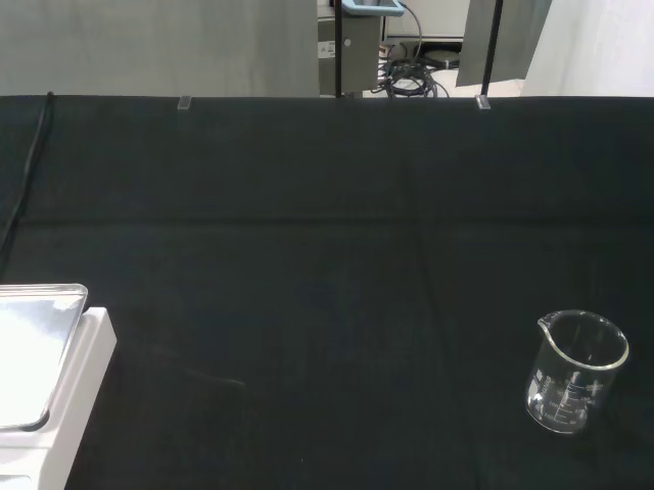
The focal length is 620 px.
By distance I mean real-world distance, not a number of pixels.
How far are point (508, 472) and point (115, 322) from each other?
445 mm

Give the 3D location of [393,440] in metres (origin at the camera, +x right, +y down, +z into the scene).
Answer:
(0.061, 0.188, 0.602)

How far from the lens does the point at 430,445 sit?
598 millimetres

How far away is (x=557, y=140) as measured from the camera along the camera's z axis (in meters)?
1.021

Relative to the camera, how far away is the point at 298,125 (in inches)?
41.46

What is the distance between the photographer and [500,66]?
2.626m

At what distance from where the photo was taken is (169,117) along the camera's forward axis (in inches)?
41.89

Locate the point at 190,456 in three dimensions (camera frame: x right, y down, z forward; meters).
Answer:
(-0.130, 0.198, 0.587)

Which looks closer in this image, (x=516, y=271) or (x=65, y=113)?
(x=516, y=271)

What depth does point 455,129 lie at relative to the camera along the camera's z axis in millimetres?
1047

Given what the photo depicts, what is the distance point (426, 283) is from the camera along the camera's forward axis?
766 mm

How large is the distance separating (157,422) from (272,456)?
12.0cm

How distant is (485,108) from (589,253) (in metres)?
0.387

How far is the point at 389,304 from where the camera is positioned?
738 mm

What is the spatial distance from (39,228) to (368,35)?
1974mm

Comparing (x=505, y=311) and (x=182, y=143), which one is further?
(x=182, y=143)

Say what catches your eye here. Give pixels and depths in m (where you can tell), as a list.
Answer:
- small clear glass beaker (574, 370)
- steel pan (41, 378): 0.562 m
